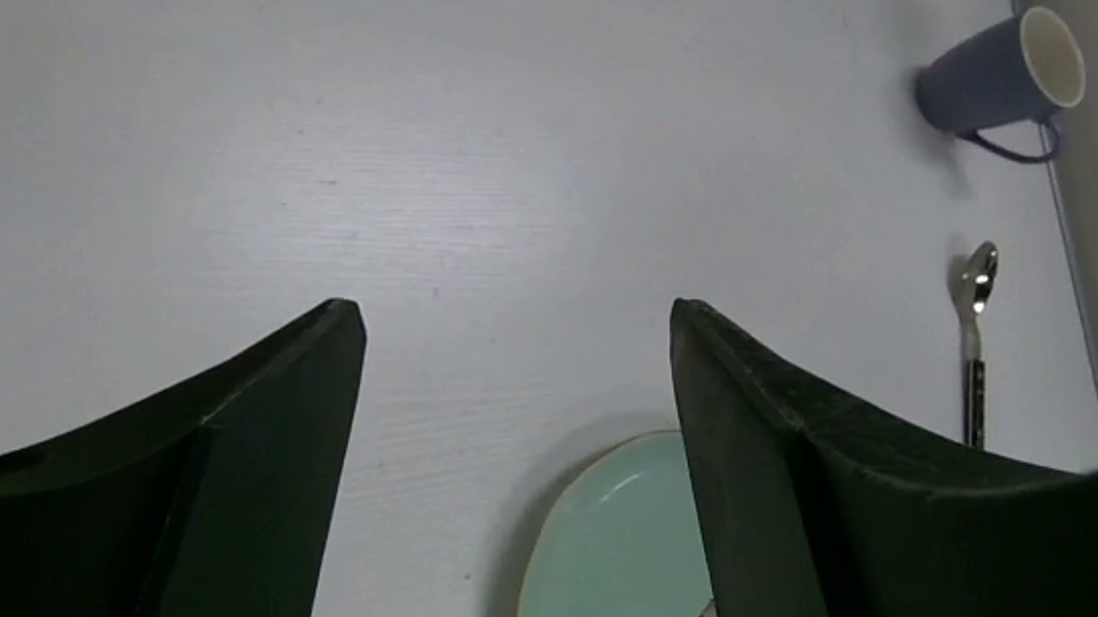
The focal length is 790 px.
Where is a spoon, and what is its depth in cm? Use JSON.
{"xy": [972, 286], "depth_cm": 64.2}
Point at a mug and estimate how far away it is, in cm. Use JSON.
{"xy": [1016, 71], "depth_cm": 59.4}
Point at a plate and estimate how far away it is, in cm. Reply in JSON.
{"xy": [614, 593], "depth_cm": 43.9}
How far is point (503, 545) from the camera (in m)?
0.415
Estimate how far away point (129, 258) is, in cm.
35.6
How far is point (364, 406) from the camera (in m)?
0.395
